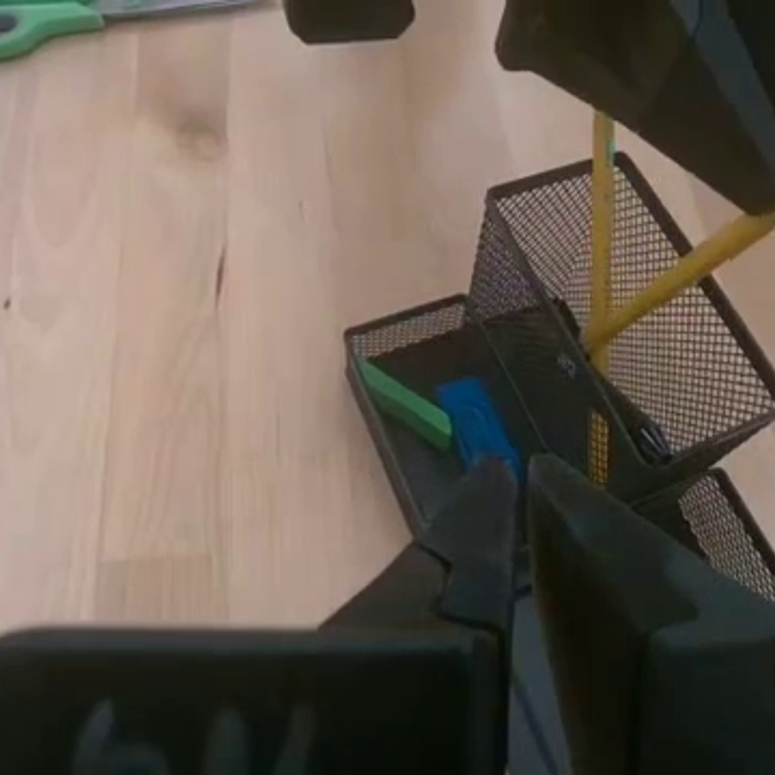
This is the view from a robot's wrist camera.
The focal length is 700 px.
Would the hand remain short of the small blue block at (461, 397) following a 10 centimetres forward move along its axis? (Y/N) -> Y
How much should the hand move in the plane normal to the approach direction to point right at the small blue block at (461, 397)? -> 0.6 centimetres left, 5.0 centimetres down
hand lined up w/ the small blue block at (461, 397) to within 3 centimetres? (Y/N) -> N
